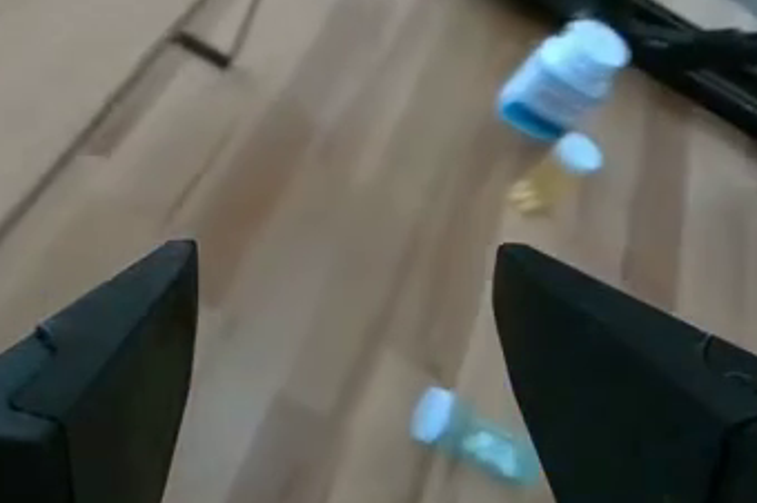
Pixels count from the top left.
If the photo is rotated 180 degrees, on which side of the white bottle at pixel (559, 83) does the white cap at pixel (435, 403) appear, left or right?
right
If a caption for this image read 'the white bottle at pixel (559, 83) is on the right, the white cap at pixel (435, 403) is on the left', would the caption contain an error?
no
If this photo were flipped upside down, would the white bottle at pixel (559, 83) appear above the white cap at pixel (435, 403)?
no
